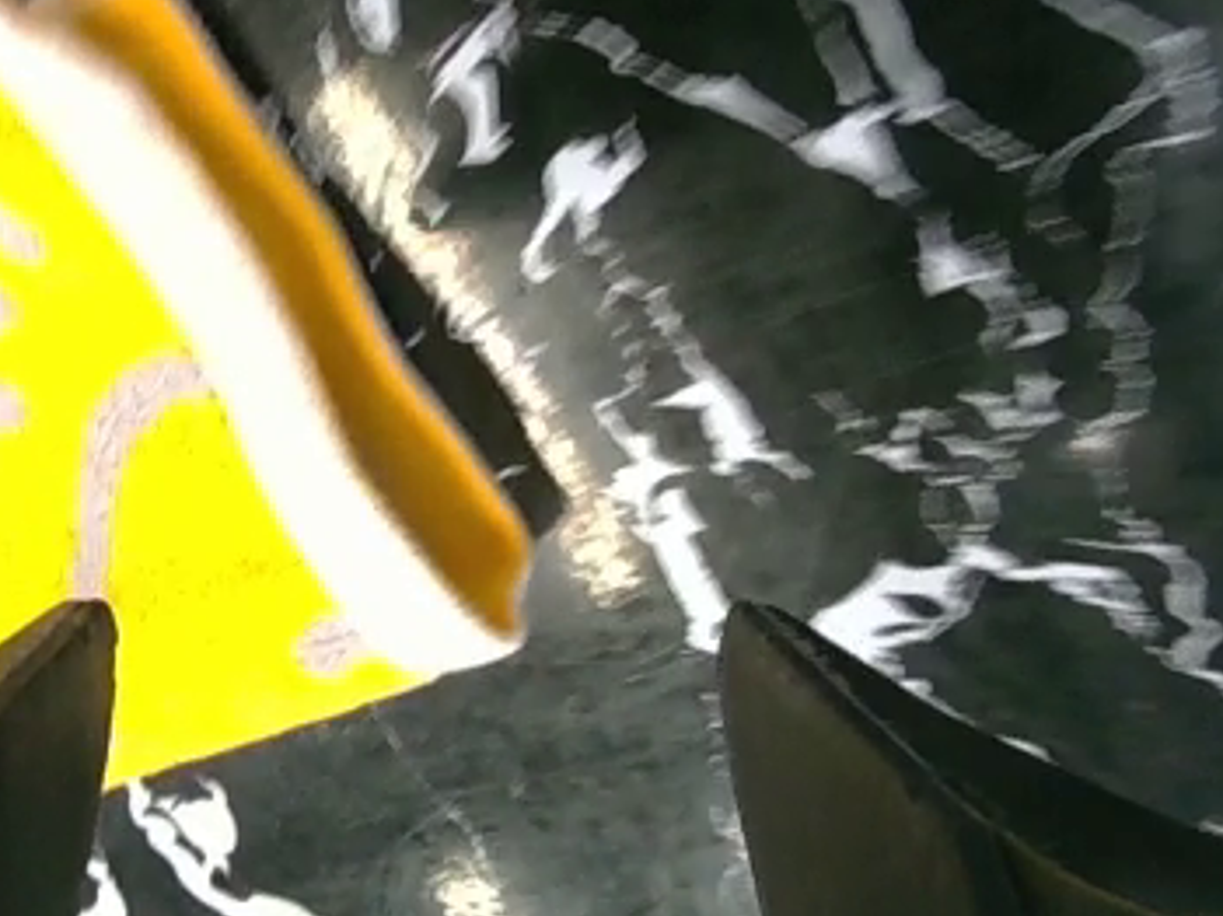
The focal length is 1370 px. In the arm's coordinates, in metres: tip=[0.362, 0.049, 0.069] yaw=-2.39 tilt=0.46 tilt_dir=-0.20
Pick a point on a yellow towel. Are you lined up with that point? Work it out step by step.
Yellow towel: pixel (8, 337)
Where the gripper would land: (530, 401)
Error right in the picture ~ -0.076 m
Error up in the picture ~ 0.008 m
Picture right, in the arm's axes = (cos(yaw), sin(yaw)) = (cos(-2.39), sin(-2.39)) = (-0.731, -0.683)
Picture up, in the arm's axes = (-sin(yaw), cos(yaw)) = (0.683, -0.731)
Move = error right * picture right + error up * picture up = -0.076 * (-0.731, -0.683) + 0.008 * (0.683, -0.731) = (0.061, 0.046) m
Goal = tip + move = (0.362, 0.049) + (0.061, 0.046) = (0.423, 0.095) m
Distance to move = sqrt(0.061**2 + 0.046**2) = 0.076 m
Lined up (within 0.02 m)? 0.076 >= 0.02, so no
